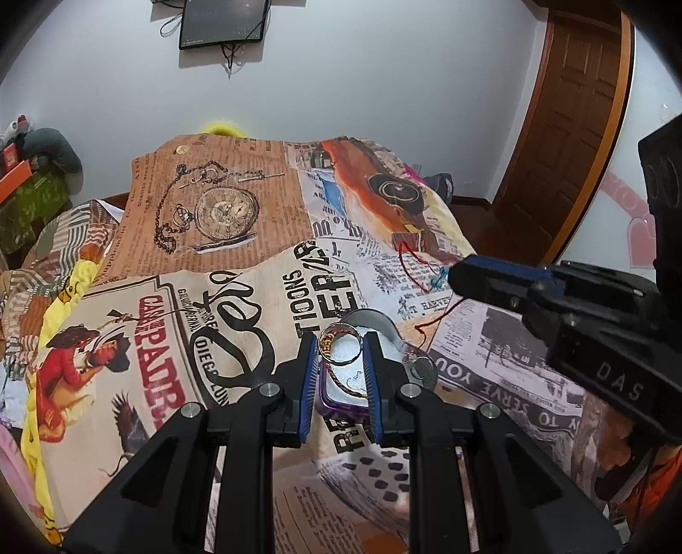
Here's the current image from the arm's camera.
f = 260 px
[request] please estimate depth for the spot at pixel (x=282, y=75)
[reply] 38.8 in
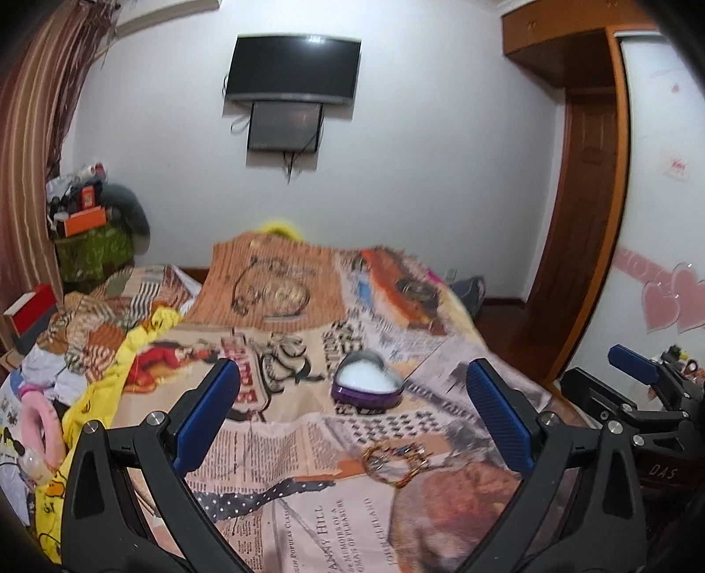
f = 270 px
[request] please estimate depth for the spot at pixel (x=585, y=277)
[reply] 54.9 in
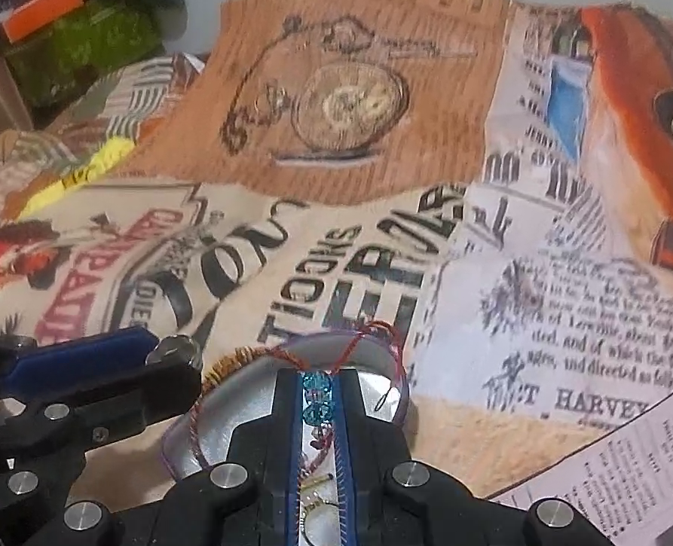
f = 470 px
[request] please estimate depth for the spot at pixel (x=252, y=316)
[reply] 9.3 in
